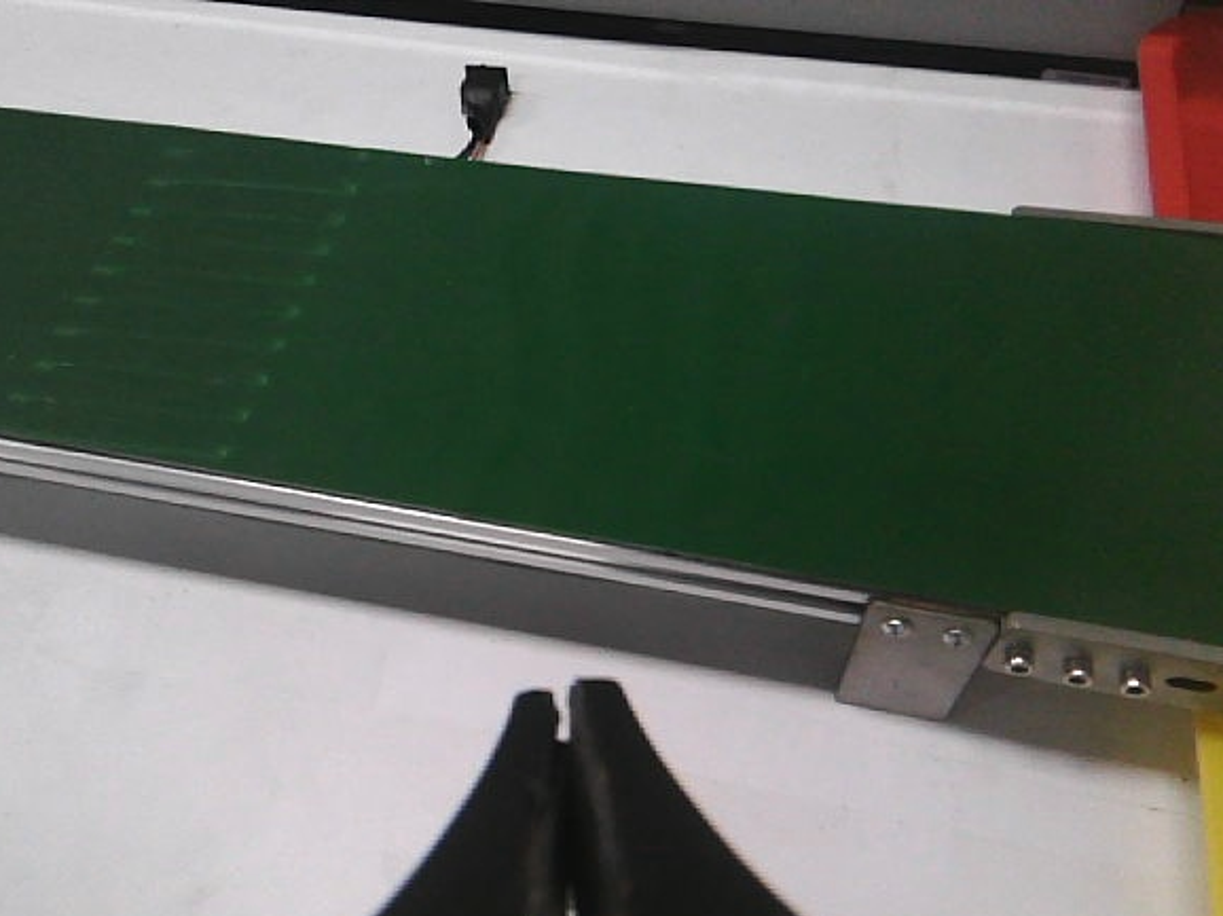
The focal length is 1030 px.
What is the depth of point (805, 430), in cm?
30.1
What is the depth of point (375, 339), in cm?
33.2
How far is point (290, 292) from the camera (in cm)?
34.5
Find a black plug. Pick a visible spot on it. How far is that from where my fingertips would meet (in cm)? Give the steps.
Where the fingertips would meet: at (578, 767), depth: about 11.7 cm
Black plug: at (487, 83), depth: about 48.5 cm
Ahead = object depth - fingertip depth = 48.5 - 11.7 = 36.8 cm
Right of the fingertips: about -4.0 cm
Down from the fingertips: about -21.9 cm
Distance = sqrt(ahead^2 + right^2 + down^2) = sqrt(36.8^2 + (-4.0)^2 + (-21.9)^2) = 43.0 cm
